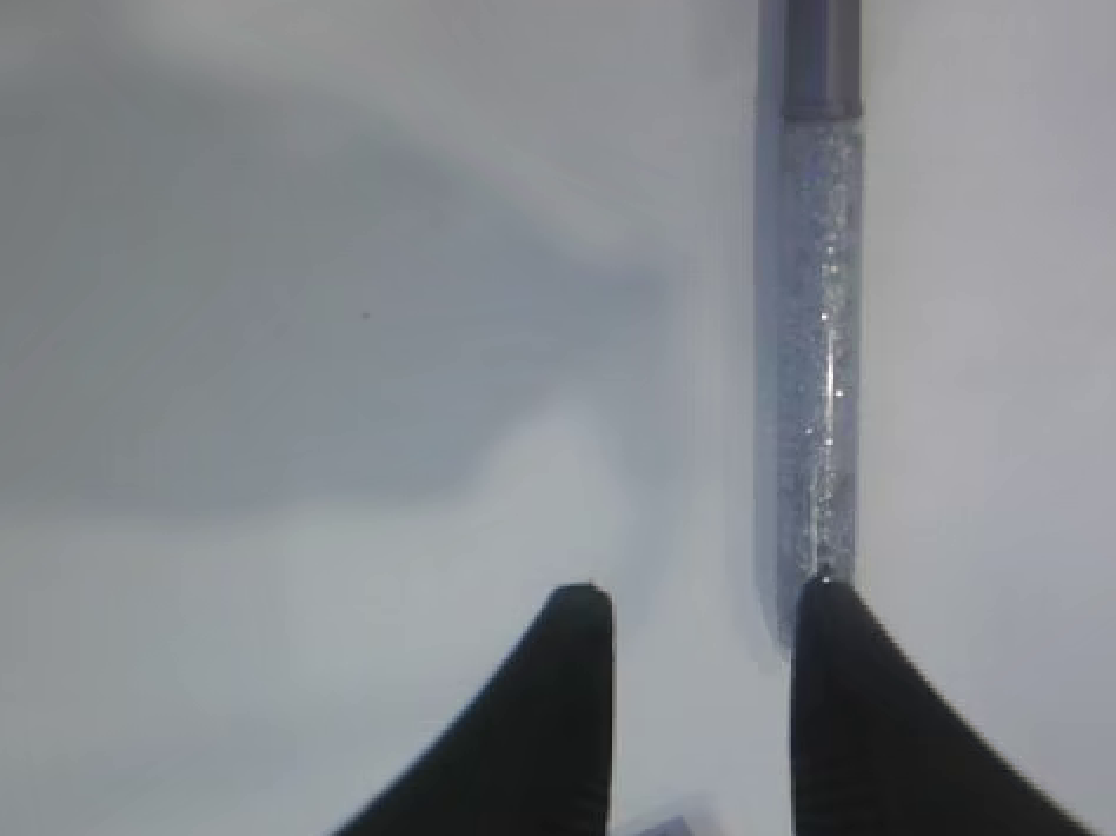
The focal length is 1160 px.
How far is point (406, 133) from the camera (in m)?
0.192
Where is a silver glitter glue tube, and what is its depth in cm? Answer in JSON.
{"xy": [815, 262], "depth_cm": 19.2}
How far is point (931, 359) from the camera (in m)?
0.204
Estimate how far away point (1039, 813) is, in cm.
7.8
